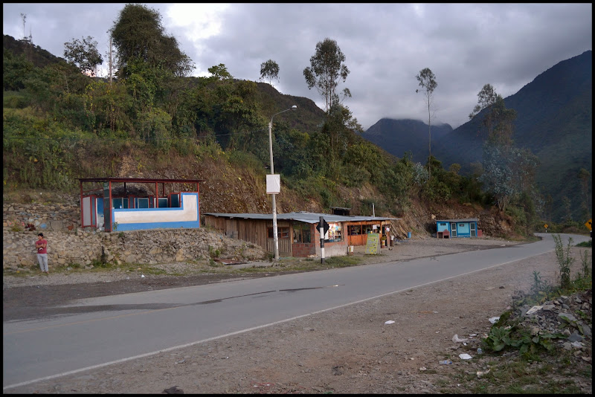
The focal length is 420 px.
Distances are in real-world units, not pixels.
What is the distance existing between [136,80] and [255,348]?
3228 centimetres

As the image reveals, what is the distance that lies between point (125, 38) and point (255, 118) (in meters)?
13.3

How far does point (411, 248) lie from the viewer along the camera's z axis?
37.2 metres

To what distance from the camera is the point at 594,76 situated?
5.28 metres

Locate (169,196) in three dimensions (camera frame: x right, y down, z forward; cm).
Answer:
(-797, -12, 2631)

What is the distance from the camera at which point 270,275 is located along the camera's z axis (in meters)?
19.3

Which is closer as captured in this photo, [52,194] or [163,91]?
[52,194]

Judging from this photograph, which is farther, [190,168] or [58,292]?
[190,168]

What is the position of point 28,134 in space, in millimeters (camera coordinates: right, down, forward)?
(-17145, -4102, 26844)

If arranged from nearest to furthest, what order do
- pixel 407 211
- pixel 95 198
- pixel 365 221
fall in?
pixel 95 198, pixel 365 221, pixel 407 211

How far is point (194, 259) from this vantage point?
22.7 metres

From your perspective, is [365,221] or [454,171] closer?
[365,221]

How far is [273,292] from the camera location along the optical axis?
44.8 feet

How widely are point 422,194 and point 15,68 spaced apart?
169ft

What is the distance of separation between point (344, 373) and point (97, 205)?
2098cm

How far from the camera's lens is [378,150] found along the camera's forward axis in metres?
65.1

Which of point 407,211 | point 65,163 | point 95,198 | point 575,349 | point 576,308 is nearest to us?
point 575,349

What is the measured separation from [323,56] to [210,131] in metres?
22.9

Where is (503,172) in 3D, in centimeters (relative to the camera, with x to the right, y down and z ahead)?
(2925, -374, 5966)

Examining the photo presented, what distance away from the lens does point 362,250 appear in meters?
32.7

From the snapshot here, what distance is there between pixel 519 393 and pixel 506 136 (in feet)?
222

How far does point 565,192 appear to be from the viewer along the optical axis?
3403cm

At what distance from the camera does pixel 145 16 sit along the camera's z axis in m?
37.3
